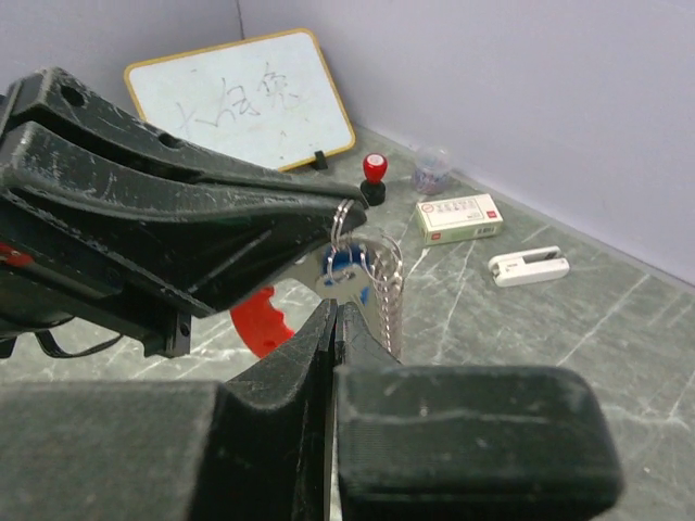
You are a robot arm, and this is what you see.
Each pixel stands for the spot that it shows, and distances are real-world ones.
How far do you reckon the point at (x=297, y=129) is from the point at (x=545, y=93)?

approximately 362 millimetres

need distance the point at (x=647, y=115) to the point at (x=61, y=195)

approximately 591 millimetres

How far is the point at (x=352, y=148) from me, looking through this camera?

approximately 735 millimetres

